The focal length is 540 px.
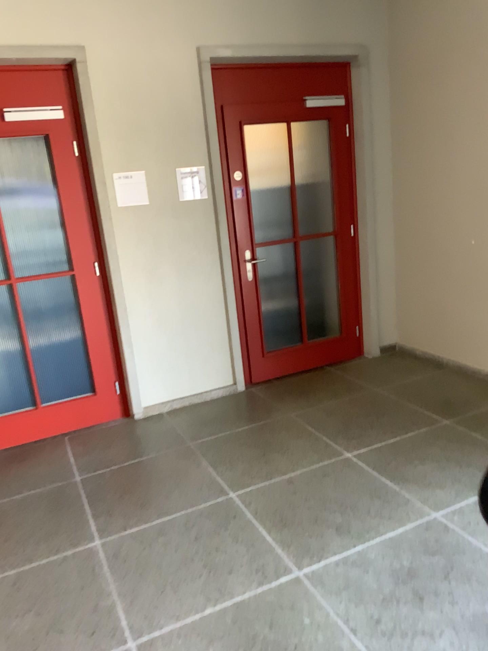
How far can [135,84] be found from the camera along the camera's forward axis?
3.51 meters

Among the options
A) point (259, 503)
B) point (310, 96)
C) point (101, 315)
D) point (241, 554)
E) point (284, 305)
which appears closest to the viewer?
point (241, 554)

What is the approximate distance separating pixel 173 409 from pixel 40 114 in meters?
2.15

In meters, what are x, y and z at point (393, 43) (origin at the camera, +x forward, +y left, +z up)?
(4.15, -1.16, 2.11)

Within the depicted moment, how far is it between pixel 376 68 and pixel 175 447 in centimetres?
323

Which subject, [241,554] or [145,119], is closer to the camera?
[241,554]

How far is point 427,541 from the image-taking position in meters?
2.28

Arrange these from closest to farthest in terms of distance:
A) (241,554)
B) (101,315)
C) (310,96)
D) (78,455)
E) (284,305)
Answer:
1. (241,554)
2. (78,455)
3. (101,315)
4. (310,96)
5. (284,305)

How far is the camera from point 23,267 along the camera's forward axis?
348cm

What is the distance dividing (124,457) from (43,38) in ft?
8.47

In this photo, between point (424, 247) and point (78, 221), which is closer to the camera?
point (78, 221)

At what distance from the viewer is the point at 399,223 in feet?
14.8

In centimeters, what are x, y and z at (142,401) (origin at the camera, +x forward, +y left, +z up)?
(390, 73, -60)

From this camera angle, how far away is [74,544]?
251cm

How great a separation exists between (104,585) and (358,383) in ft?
8.08

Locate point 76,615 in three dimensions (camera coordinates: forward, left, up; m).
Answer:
(2.07, 0.64, -1.14)

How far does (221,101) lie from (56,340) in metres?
2.04

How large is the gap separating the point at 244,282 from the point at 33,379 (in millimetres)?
1653

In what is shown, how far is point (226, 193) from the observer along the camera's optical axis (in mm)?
3939

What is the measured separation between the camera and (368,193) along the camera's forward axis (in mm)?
4383

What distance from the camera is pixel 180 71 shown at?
3621 mm

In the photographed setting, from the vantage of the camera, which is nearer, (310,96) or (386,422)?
(386,422)

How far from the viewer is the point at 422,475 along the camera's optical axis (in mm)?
2764
